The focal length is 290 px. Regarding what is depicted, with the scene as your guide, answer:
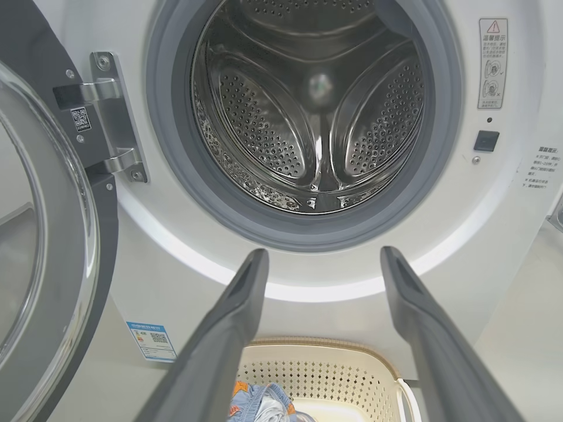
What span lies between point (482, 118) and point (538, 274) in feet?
2.54

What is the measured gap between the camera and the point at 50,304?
246 millimetres

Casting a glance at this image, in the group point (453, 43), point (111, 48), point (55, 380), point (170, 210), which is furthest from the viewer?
point (170, 210)

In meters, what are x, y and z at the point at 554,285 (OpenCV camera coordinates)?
(0.768, 0.208, 0.698)

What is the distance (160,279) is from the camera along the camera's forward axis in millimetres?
426

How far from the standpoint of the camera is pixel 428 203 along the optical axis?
327 mm

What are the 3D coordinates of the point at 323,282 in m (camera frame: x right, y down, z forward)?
(0.060, 0.102, 0.401)

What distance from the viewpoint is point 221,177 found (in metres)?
0.38

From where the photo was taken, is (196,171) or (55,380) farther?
(196,171)

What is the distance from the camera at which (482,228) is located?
0.31 metres

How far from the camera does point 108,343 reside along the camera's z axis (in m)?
0.60

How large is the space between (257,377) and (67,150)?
39.9 centimetres

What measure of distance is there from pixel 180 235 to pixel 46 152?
0.20 m

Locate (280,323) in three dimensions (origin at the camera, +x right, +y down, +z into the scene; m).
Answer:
(-0.002, 0.170, 0.430)

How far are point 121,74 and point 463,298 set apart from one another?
488mm

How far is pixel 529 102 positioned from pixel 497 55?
0.178ft

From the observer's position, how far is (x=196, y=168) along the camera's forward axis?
35.9 centimetres

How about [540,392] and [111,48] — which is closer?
[111,48]

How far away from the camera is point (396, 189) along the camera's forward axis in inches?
13.05

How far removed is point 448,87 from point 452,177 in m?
0.10

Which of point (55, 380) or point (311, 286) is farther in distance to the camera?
point (311, 286)

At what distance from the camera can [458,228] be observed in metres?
0.33

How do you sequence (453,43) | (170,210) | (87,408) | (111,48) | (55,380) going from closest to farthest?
(55,380)
(453,43)
(111,48)
(170,210)
(87,408)
